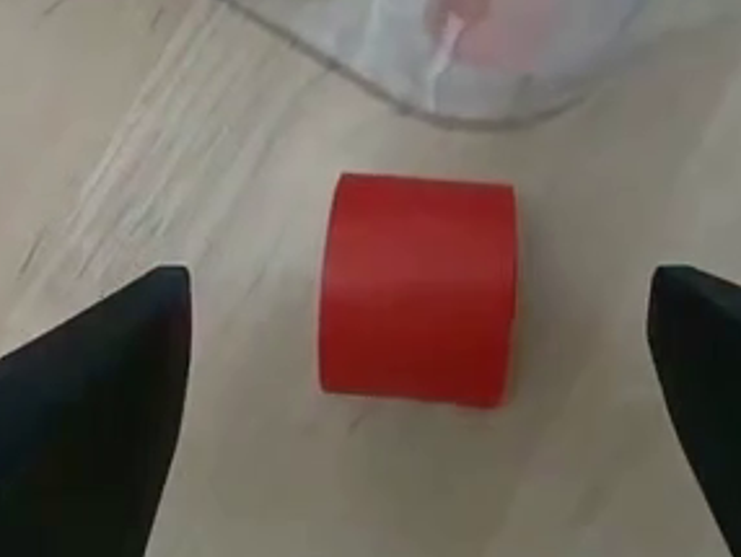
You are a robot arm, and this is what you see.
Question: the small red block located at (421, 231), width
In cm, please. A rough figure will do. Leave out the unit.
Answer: 3

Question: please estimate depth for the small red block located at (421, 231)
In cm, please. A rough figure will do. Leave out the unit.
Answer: 12

